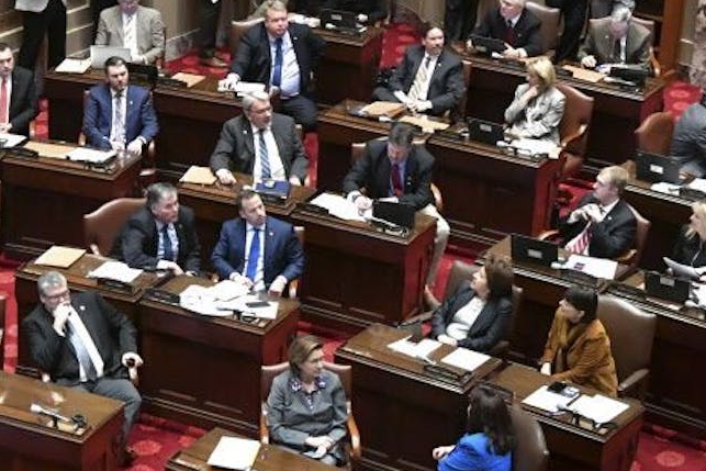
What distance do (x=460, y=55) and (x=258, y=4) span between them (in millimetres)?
2887

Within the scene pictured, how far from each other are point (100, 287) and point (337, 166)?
301 centimetres

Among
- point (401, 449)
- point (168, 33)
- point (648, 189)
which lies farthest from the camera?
point (168, 33)

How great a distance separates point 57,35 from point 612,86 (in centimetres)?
440

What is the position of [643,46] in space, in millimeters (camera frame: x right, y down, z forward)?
(2168, -1414, 14177)

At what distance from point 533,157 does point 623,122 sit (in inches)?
64.0

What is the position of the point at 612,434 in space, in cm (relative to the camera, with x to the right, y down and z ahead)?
(126, 97, 934)

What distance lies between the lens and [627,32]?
14155mm

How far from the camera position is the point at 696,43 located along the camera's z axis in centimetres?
1606

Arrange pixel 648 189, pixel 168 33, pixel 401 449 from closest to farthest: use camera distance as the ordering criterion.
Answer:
pixel 401 449
pixel 648 189
pixel 168 33

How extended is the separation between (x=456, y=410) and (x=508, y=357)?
1.59m

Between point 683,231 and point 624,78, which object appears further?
point 624,78

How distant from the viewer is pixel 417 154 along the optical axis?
11912 mm

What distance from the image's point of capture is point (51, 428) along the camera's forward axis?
9089 millimetres

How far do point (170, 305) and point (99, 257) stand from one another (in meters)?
0.72

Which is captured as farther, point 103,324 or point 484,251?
point 484,251

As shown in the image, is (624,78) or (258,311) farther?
(624,78)

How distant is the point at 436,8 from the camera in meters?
16.8

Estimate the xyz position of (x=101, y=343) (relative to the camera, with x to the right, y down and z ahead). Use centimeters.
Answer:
(-136, 58, 1009)

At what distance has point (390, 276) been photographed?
11.4 meters

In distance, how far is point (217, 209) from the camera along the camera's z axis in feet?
38.7

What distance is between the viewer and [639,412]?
9.53 metres

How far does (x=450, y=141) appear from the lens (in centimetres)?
1266
